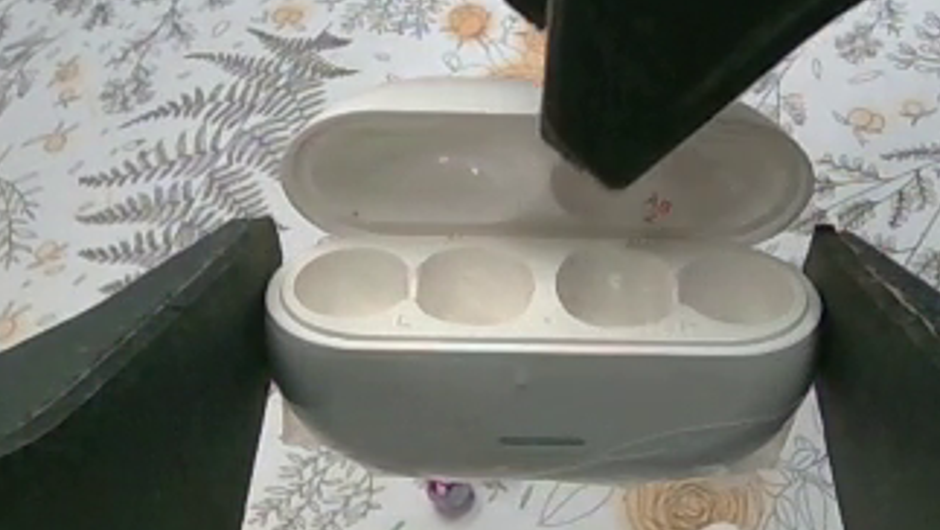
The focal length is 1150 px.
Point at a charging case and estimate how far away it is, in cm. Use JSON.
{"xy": [499, 315], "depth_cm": 13.2}
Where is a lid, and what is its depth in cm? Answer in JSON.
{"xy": [446, 155], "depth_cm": 14.5}
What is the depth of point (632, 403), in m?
0.130
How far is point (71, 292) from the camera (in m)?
0.404
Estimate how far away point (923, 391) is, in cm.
10.3
